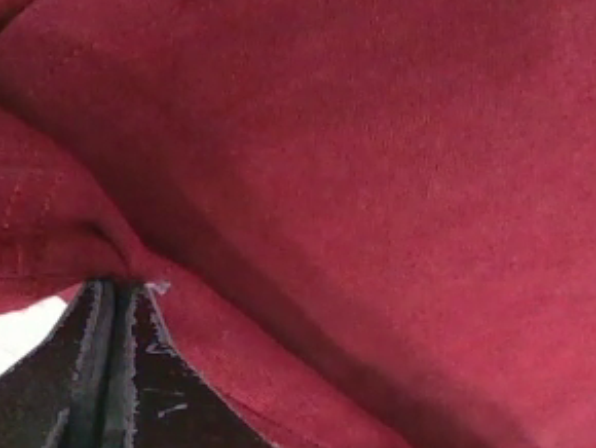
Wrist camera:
Tell me the distance from the camera to point (545, 159). Measure in cm.
Answer: ~19.2cm
Find the distance between point (276, 81) and the camera. Measure in cm.
Answer: ~16.1cm
How far off is point (479, 243) from whoever took this picture, in cm?
Answer: ~21.8cm
